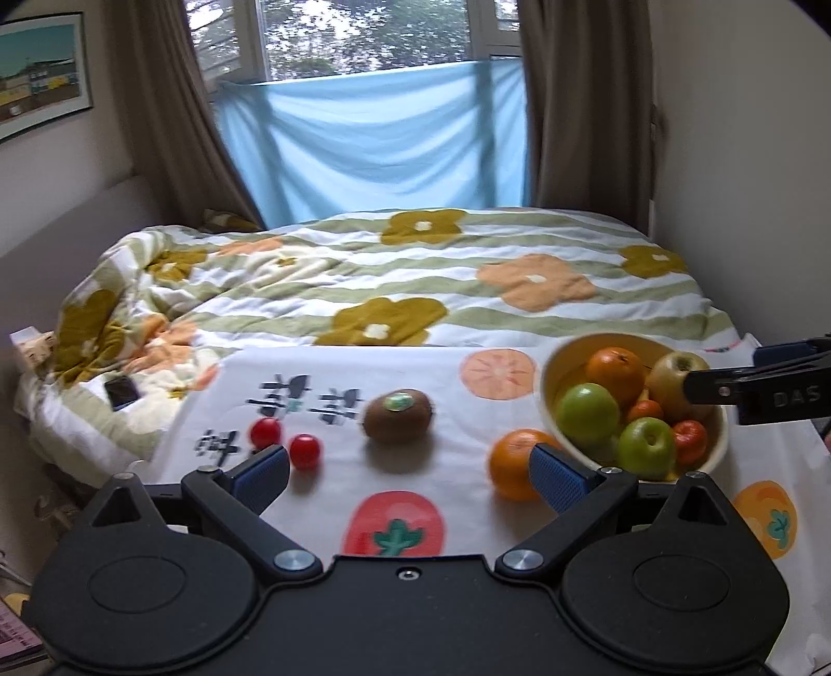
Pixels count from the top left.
1. To bring the dark phone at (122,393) into the middle of the view after focusing on the kiwi, should I tell the operator to pan right or left?
a. left b. right
a.
2. Excluding the object nearer the right edge of the view, which one remains, the dark phone or the orange at (512,451)?
a. the dark phone b. the orange
a.
